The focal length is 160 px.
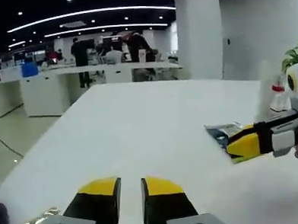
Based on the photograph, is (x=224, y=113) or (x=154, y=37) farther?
(x=154, y=37)

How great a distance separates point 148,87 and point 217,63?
2242 millimetres

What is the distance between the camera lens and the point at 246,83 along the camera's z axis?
1025mm

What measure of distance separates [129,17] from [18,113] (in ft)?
13.160

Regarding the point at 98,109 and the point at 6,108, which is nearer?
the point at 98,109

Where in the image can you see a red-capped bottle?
[276, 98]

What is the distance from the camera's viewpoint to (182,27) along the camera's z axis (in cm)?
261.0

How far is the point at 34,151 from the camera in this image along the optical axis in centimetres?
28.3

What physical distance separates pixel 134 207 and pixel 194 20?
2.835 metres

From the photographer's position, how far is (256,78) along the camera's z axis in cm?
241.2

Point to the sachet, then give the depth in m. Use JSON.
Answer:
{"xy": [222, 130], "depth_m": 0.393}

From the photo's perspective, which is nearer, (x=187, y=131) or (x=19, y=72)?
(x=187, y=131)

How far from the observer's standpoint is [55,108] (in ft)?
7.506

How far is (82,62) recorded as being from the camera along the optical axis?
8.974ft

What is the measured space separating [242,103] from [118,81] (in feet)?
6.426

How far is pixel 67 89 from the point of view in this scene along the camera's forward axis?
2550 mm

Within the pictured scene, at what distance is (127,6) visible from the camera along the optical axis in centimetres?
370.8

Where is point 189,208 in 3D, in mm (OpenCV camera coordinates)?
(23, 50, 71)

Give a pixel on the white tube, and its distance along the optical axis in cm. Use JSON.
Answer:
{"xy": [265, 87], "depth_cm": 30.9}

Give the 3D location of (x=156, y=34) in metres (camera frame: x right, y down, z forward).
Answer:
(0.278, -2.407, 4.643)
